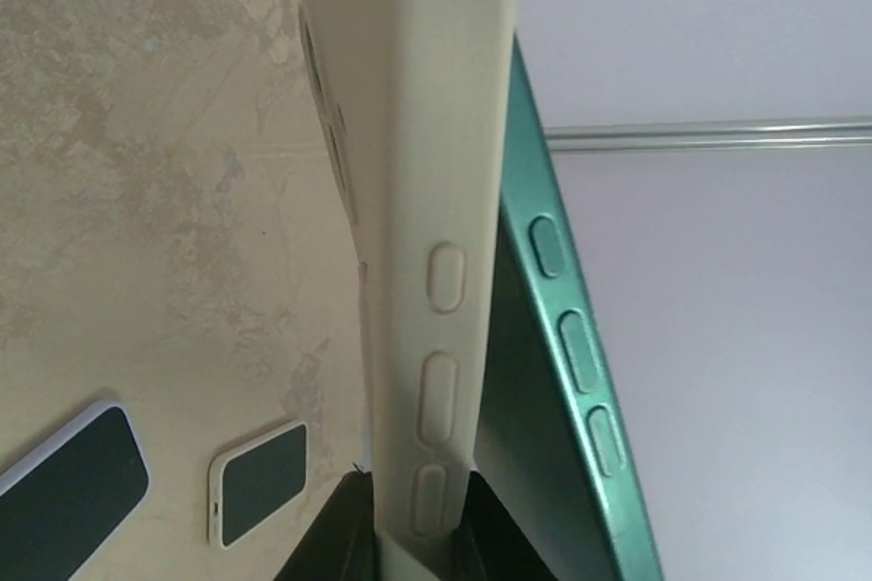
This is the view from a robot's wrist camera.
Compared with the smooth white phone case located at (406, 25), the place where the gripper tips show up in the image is lower.
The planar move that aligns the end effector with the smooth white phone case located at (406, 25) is 0.1 cm left and 7.2 cm up.
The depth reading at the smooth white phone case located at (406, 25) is 5.0 cm.
